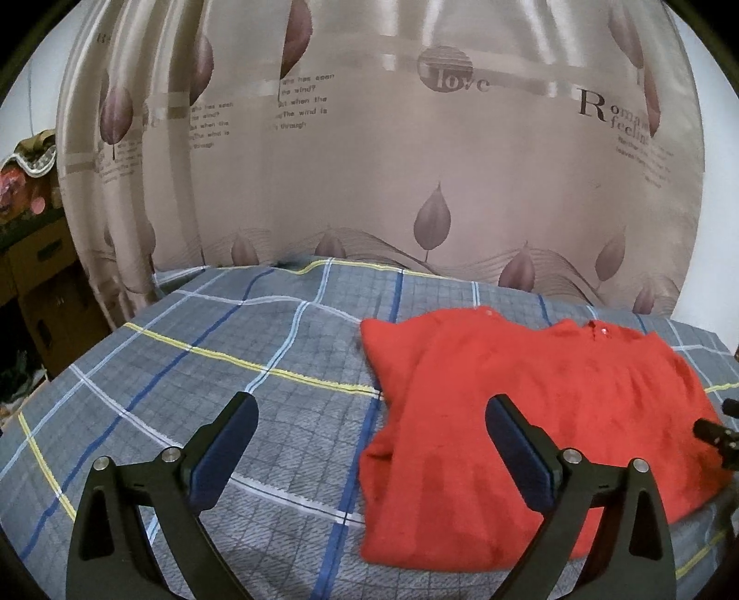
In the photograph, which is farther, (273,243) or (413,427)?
(273,243)

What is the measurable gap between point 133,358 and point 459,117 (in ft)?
1.627

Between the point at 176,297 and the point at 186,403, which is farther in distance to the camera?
the point at 176,297

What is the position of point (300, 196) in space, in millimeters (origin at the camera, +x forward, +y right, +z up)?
(390, -104, 171)

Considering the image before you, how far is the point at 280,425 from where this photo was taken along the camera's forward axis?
0.188 m

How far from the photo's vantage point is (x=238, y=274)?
435 millimetres

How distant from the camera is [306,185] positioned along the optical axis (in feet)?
1.240

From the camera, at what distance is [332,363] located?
254 millimetres

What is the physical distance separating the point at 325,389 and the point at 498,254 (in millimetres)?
310

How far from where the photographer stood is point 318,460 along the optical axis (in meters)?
0.164

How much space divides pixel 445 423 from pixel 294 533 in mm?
113

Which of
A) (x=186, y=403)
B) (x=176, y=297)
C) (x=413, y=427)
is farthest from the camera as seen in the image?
(x=176, y=297)

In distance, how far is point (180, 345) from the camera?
0.264 metres

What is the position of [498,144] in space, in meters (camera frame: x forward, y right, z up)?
(0.300, 0.170, 0.222)

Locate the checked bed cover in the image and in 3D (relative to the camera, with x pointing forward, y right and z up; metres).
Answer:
(231, 369), at (0.239, -0.129, -0.054)

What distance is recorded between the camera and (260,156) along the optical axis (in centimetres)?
35.4

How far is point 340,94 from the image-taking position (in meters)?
0.293

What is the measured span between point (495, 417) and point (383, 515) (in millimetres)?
75
